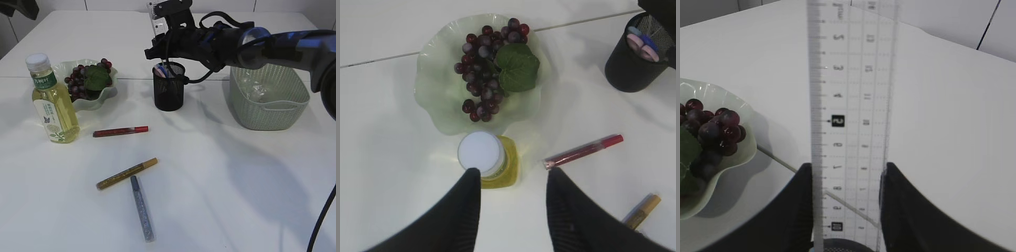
Looking down the gripper's axis, how far ahead of the tips is the grapes at [484, 78]? Tell me briefly.
31.7 cm in the pointing direction.
Which direction and how far sideways to align the fingertips with the green plate at [435, 100]? Tell me briefly.
Maybe 12.5 cm left.
sideways offset the bottle at [482, 152] vs gripper
Tell me briefly.
Just about 2.5 cm left.
L/R offset to the grapes at [484, 78] from the tips? Tell me briefly.
4.3 cm left, approximately.
Give the along-axis distance from the fingertip plane to the green plate at [435, 100]. Answer in a sentence.
It's 30.8 cm.
